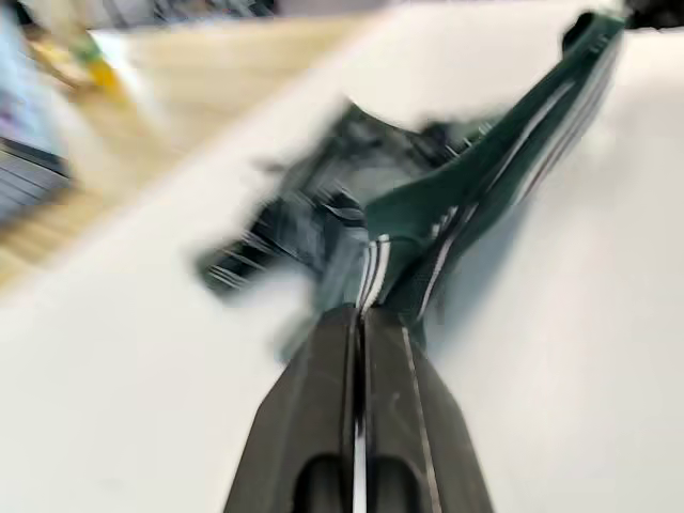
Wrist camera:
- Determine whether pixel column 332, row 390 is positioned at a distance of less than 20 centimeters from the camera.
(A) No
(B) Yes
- B
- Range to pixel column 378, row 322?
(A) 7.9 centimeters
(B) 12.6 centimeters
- A
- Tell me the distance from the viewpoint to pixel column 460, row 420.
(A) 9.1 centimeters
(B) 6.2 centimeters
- B
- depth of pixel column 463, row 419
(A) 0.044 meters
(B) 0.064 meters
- B
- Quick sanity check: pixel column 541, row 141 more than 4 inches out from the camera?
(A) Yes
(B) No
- A
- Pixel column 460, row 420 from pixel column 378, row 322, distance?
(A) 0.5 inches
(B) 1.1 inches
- B
